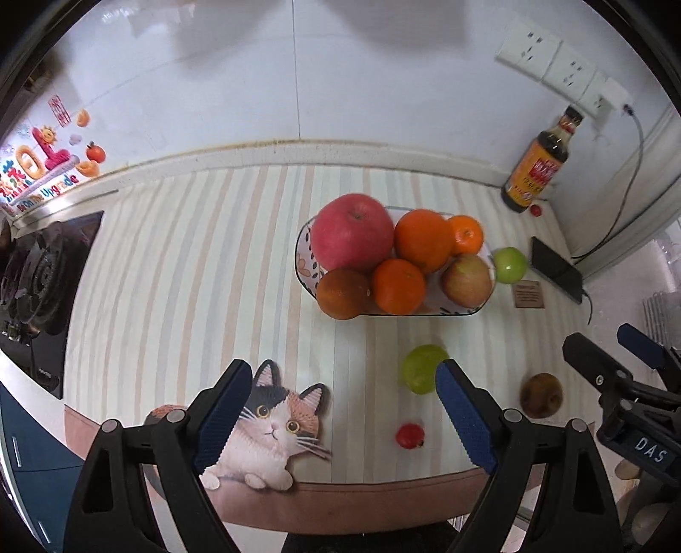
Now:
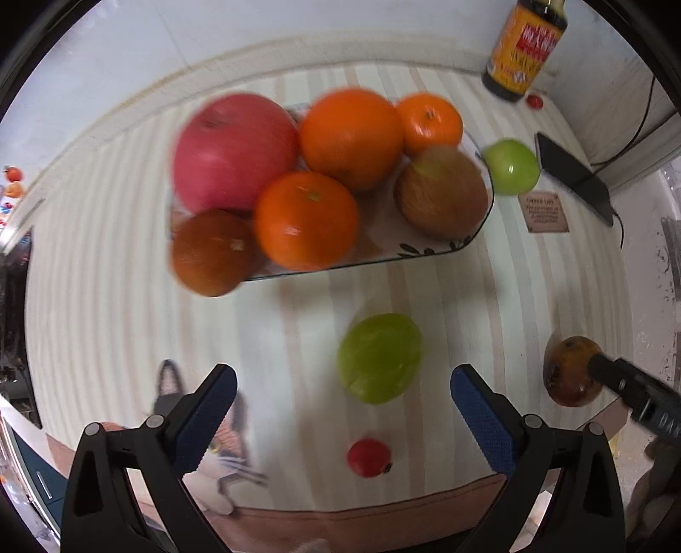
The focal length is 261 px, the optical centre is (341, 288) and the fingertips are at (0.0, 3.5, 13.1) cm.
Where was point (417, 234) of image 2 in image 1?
[451, 303]
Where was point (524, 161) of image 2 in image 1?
[517, 263]
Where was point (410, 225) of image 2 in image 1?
[447, 297]
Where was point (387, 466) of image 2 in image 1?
[418, 447]
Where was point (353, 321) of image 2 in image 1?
[408, 348]
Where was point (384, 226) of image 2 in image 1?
[431, 295]
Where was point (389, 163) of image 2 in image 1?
[443, 261]
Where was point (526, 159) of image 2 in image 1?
[519, 262]
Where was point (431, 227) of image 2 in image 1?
[459, 300]
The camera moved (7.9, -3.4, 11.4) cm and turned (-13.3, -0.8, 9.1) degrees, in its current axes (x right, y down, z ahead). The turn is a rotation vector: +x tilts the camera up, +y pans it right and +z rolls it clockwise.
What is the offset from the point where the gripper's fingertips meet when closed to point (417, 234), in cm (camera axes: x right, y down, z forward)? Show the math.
Match in image 1: (451, 303)
Lens distortion: too large to triangulate
Estimated depth ≈ 17.1 cm
Right of the camera ≈ 5.2 cm
Down from the camera ≈ -3.7 cm
From the fingertips = (right, down, depth) - fingertips = (5.2, -3.7, 17.1) - (0.0, 3.5, 13.1) = (5.2, -7.2, 4.0) cm
Between the fingers? no
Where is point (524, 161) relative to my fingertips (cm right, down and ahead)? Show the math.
Match in image 1: (517, 263)
Lens distortion: too large to triangulate
Estimated depth ≈ 16.1 cm
Right of the camera ≈ 15.5 cm
Down from the camera ≈ -10.7 cm
From the fingertips = (right, down, depth) - fingertips = (15.5, -10.7, 16.1) - (0.0, 3.5, 13.1) = (15.5, -14.2, 3.0) cm
Between the fingers? no
